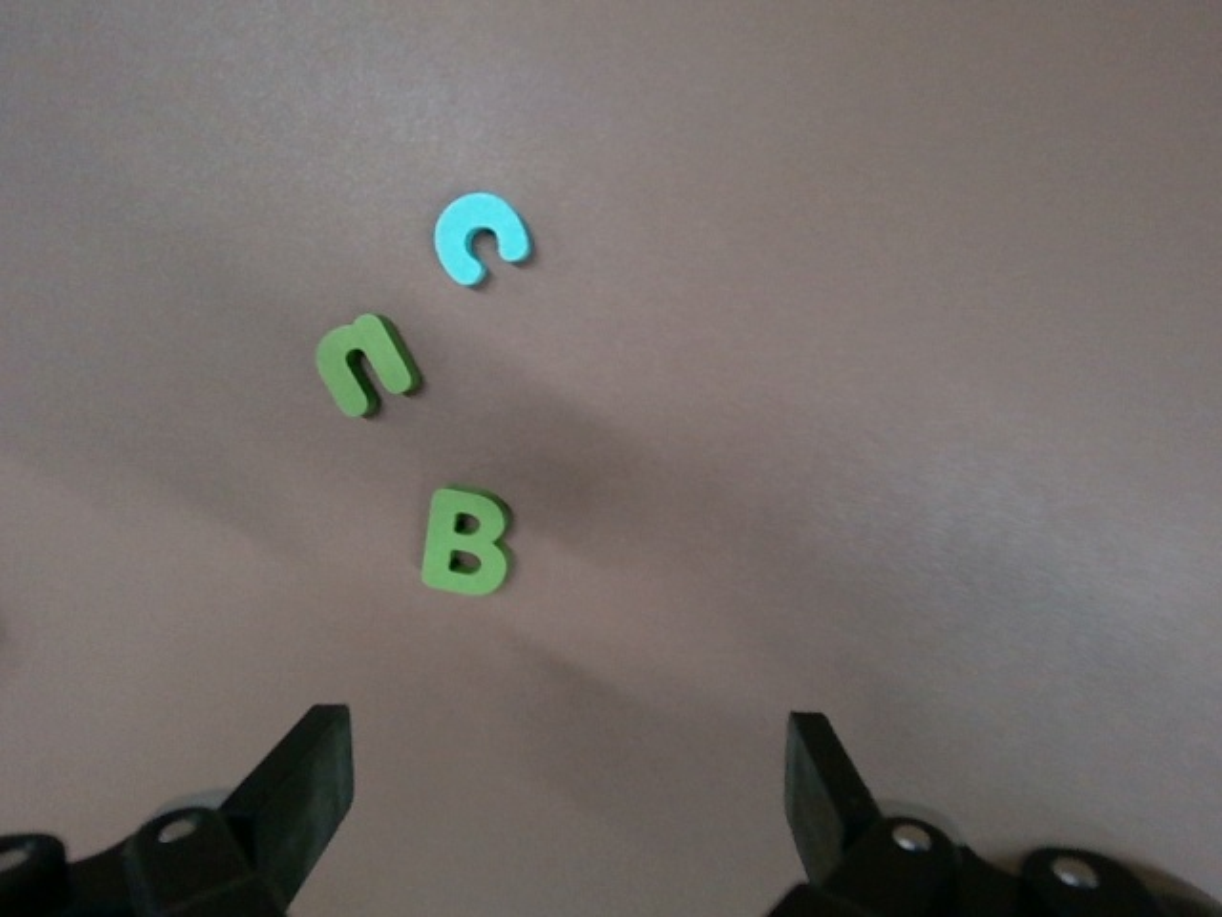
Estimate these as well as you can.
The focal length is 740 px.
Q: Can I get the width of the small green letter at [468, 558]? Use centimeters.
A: Looks like 2.4 centimeters.
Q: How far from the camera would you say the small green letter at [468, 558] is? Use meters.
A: I'd estimate 0.227 meters.
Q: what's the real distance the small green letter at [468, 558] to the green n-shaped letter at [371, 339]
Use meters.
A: It's about 0.071 meters.
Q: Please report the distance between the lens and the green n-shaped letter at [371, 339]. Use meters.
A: Roughly 0.208 meters.
